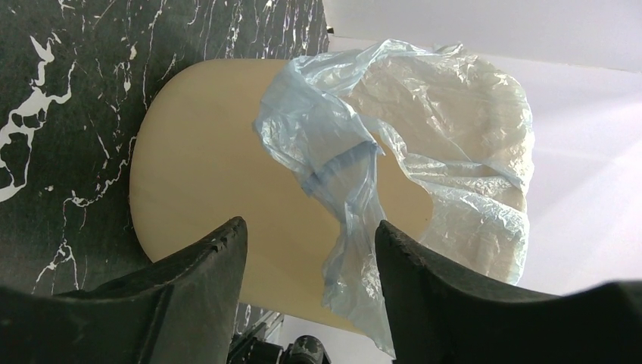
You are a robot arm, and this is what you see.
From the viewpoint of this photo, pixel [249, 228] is 20 cm away.
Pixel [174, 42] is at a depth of 26 cm.
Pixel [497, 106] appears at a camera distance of 19 cm.
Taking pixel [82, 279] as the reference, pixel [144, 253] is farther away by 6 cm.
